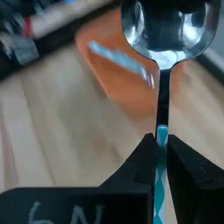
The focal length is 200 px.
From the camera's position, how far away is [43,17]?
0.589 m

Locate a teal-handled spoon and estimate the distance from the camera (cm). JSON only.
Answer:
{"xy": [166, 37], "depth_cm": 11.6}

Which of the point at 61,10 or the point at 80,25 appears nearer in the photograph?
the point at 80,25

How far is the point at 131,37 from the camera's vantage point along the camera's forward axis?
0.396 ft

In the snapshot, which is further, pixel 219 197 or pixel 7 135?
pixel 7 135

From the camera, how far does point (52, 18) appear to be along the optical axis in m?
0.575

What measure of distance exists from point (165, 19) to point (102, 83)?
29.9 cm

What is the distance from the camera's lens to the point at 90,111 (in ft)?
1.354

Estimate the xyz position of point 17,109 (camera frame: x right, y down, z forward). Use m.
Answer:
(-0.201, -0.006, 0.474)

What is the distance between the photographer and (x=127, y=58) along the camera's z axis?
41.2 cm

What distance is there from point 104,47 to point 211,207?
1.445ft

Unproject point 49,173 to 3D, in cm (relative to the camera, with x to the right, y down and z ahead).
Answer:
(-10.7, 10.8, 37.8)

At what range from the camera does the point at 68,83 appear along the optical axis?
1.531 ft

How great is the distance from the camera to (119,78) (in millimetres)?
420

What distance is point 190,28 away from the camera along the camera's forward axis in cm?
11.3

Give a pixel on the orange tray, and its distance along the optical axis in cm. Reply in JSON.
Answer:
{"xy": [127, 74], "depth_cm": 41.5}

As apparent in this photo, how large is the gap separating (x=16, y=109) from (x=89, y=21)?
27.9cm

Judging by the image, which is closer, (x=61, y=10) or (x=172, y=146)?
(x=172, y=146)

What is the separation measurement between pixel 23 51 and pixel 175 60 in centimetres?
48.8
